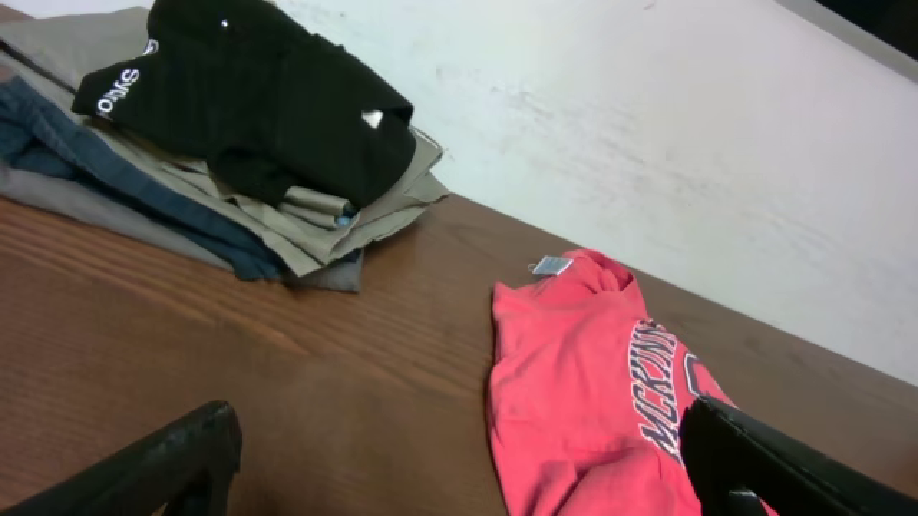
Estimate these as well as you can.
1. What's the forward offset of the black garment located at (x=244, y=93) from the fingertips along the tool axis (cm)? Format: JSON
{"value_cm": 27.5}
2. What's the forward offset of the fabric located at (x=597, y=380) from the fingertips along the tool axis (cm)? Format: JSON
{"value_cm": 23.5}
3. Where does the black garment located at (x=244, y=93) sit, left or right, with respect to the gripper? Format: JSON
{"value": "left"}
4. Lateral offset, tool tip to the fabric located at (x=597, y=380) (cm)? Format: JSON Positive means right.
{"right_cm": 11.4}
